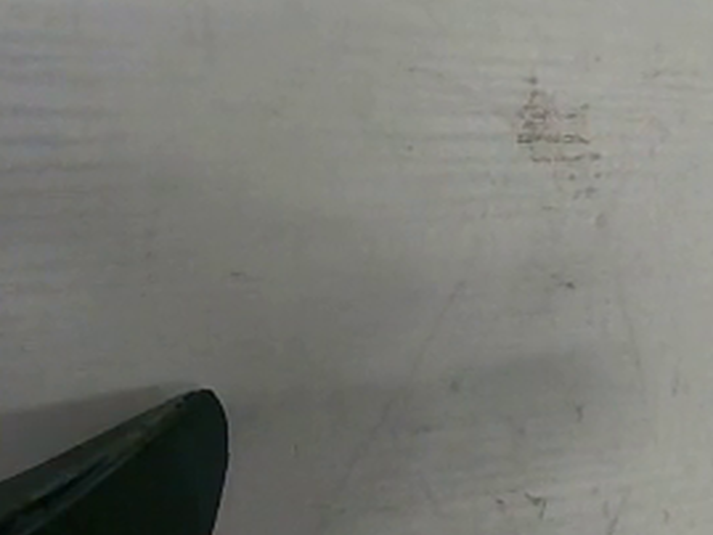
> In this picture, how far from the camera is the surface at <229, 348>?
6.3 inches.
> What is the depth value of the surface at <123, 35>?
5.9 inches.
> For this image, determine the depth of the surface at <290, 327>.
6.4 inches.
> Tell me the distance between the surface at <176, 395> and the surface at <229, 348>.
0.4 inches.
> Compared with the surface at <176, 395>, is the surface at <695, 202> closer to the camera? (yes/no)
No.
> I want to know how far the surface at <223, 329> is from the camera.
6.2 inches.
